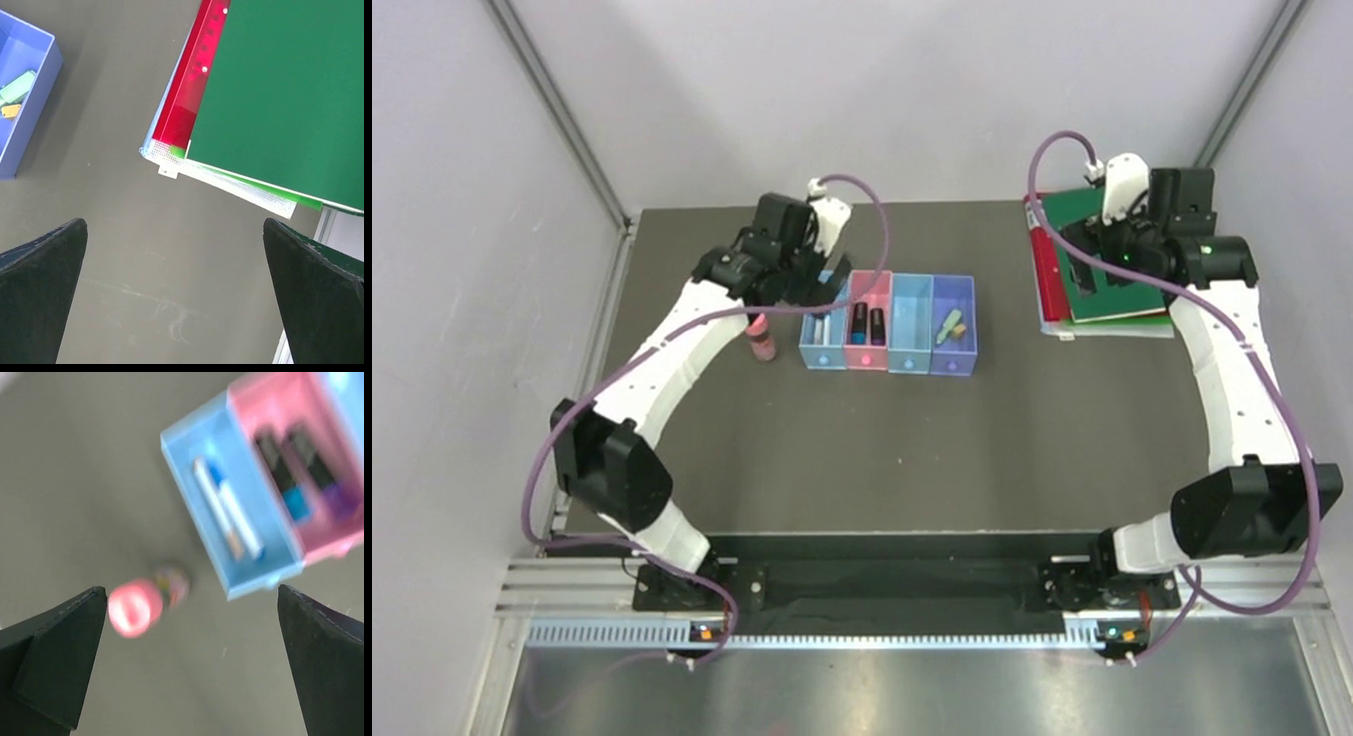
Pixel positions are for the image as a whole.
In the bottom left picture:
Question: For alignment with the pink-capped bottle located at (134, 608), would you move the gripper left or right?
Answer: left

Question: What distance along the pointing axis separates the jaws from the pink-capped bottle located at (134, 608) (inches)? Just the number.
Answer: 1.8

